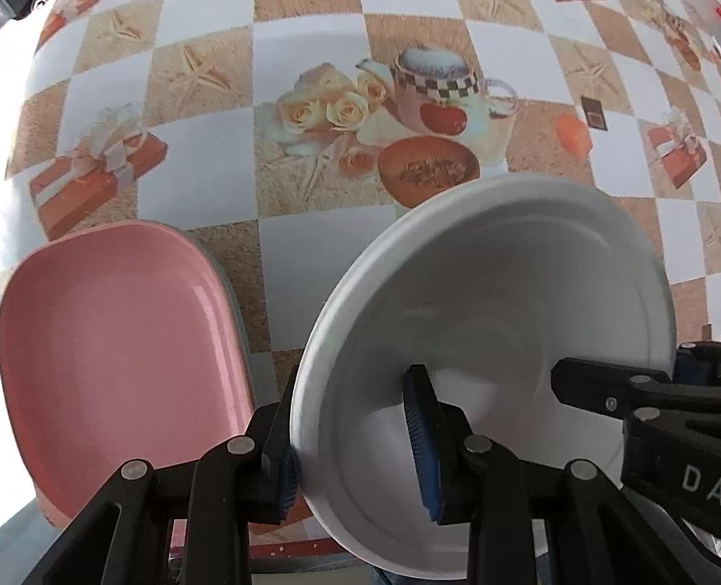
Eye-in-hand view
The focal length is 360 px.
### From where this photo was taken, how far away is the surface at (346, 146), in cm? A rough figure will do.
around 17 centimeters

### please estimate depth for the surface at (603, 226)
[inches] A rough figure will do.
around 3 inches

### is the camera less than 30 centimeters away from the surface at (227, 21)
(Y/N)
Y

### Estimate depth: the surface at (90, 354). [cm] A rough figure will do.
around 15 centimeters

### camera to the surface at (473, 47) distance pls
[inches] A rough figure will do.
around 7 inches

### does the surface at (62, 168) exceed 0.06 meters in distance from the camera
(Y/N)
Y

